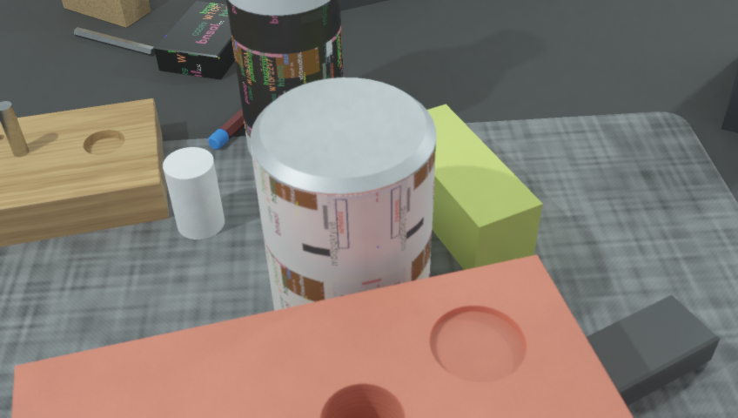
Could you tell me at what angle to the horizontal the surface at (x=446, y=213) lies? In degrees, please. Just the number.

90

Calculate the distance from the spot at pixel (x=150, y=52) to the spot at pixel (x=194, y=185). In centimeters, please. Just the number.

19.7

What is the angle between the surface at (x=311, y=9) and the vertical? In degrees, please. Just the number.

1

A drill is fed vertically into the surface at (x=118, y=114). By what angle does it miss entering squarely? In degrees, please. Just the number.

0

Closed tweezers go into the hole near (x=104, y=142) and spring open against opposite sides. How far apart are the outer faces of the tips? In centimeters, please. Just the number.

2.3

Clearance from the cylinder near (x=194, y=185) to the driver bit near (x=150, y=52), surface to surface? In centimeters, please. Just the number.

16.8

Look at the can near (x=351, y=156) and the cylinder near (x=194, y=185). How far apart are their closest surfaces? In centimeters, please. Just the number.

5.3

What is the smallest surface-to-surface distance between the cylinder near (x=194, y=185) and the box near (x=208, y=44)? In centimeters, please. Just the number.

12.8

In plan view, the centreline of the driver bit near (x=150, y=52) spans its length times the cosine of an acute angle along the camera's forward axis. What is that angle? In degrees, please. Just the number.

64

